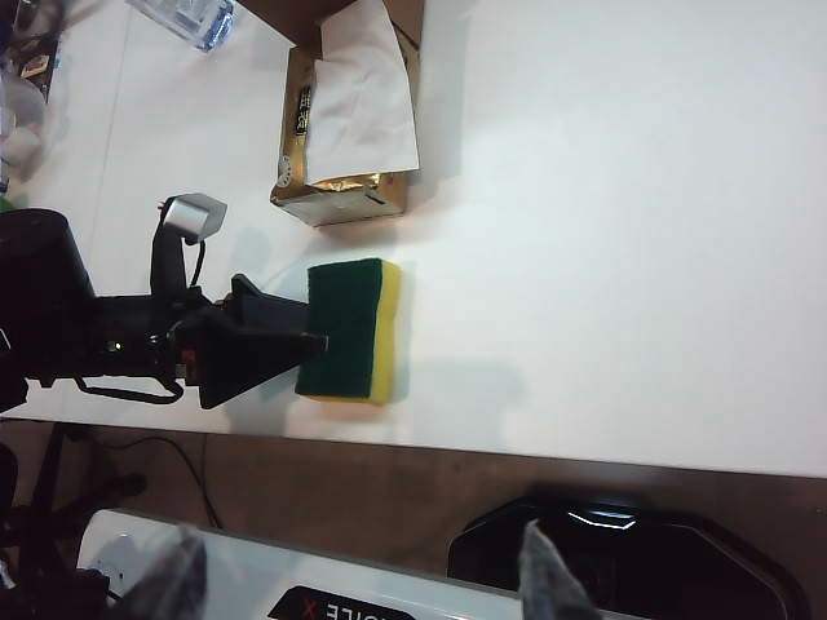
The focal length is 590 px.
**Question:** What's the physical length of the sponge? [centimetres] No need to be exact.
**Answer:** Around 10 cm long.

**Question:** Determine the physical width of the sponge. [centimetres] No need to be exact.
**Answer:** Something like 7 cm.

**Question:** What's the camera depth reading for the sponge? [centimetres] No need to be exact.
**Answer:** It's 43 cm away.

